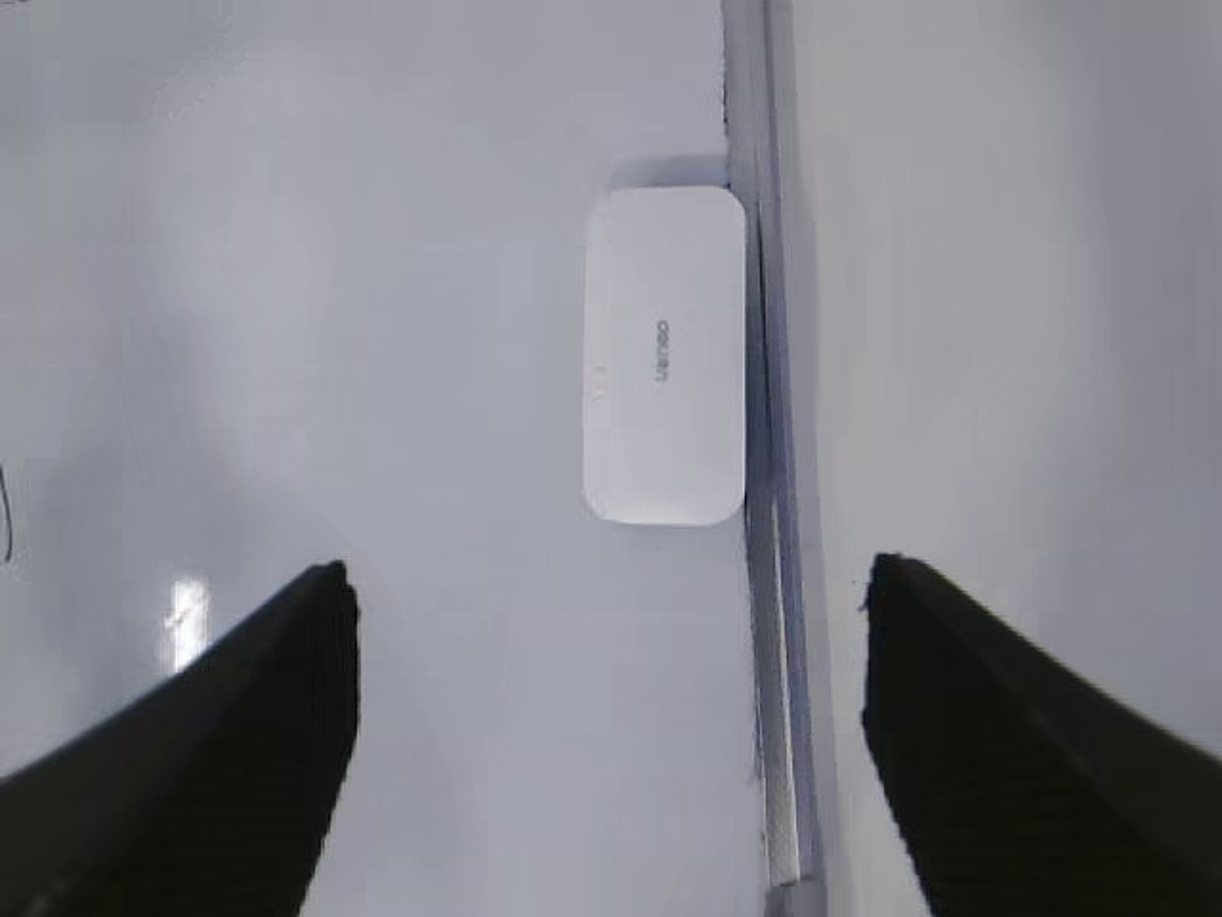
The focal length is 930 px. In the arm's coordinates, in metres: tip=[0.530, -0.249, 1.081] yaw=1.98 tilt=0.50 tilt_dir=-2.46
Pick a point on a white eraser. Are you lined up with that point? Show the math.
White eraser: at (663, 405)
Where the gripper would land: (685, 523)
Error right in the picture ≈ -0.008 m
Error up in the picture ≈ 0.044 m
Picture right, in the arm's axes = (cos(yaw), sin(yaw)) = (cos(1.98), sin(1.98)) = (-0.398, 0.917)
Picture up, in the arm's axes = (-sin(yaw), cos(yaw)) = (-0.917, -0.398)
Move = error right × picture right + error up × picture up = -0.008 × (-0.398, 0.917) + 0.044 × (-0.917, -0.398) = (-0.037, -0.025) m
Target = tip + move = (0.530, -0.249) + (-0.037, -0.025) = (0.493, -0.274) m
Length of the move = √((-0.037)² + (-0.025)²) = 0.045 m
Lined up (within 0.02 m)? 0.045 ≥ 0.02, so no
